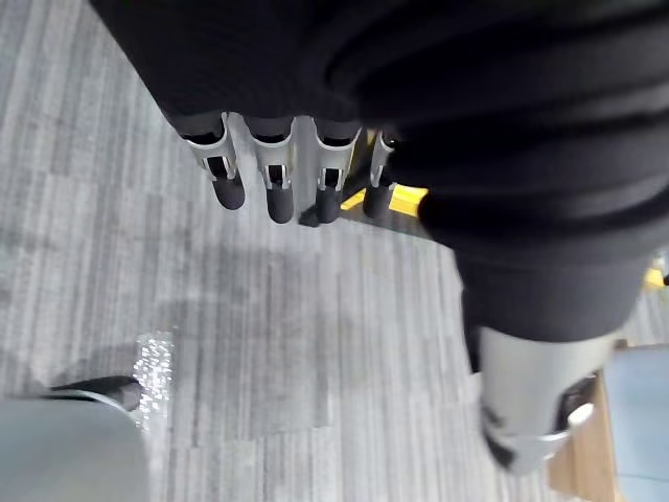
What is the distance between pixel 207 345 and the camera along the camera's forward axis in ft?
1.943

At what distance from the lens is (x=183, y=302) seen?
0.581 metres

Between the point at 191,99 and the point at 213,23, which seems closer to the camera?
the point at 213,23

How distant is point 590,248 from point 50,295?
26.70 inches

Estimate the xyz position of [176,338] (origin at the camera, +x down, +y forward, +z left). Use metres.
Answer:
(0.139, 0.568, 0.301)

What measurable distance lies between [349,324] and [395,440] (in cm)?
31.5

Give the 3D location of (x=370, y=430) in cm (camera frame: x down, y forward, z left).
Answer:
(40.2, 74.9, -6.5)

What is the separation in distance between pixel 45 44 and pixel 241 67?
2.459ft

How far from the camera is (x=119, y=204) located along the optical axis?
0.556 metres

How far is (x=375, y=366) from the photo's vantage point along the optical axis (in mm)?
783

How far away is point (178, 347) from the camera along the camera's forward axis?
56.8 centimetres

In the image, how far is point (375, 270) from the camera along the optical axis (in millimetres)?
820

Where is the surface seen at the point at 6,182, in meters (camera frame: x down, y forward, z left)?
(-0.123, 0.484, 0.525)

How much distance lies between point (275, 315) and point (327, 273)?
0.512ft

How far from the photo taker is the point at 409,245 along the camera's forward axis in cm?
90.2

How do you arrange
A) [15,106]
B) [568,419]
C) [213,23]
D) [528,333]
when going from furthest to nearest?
1. [15,106]
2. [568,419]
3. [528,333]
4. [213,23]

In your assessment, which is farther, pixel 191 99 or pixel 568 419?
pixel 568 419

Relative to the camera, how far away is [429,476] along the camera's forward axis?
0.823m

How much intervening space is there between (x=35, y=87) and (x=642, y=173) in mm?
783

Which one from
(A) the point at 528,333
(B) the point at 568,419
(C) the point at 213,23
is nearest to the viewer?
(C) the point at 213,23

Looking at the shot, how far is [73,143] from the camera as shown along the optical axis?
0.537 metres

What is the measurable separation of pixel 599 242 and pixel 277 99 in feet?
0.290

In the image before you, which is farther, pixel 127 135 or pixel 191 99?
pixel 127 135
